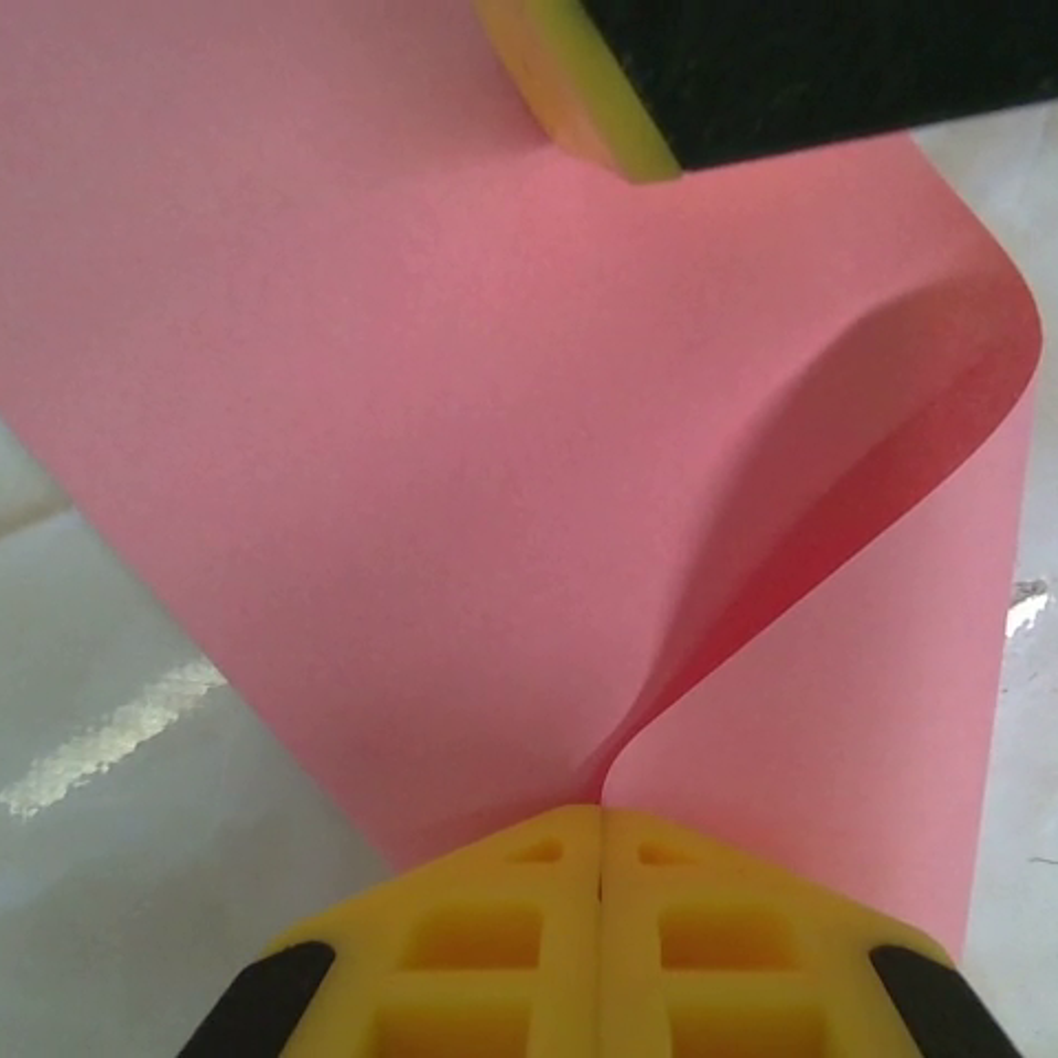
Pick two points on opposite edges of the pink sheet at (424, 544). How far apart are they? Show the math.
True size ≈ 8.6 cm
Edge pixels: (379, 844), (496, 68)
Apparent size = sqrt((496 - 379)^2 + (844 - 68)^2) = 785 px
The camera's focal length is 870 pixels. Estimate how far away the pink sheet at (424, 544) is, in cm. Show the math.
Distance = focal length * true size / apparent size = 870 * 8.6 / 785 = 9.5 cm
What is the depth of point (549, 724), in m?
0.098
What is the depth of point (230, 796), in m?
0.093
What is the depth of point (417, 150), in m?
0.091
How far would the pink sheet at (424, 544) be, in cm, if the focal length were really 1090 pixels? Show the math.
Distance = focal length * true size / apparent size = 1090 * 8.6 / 785 = 11.9 cm
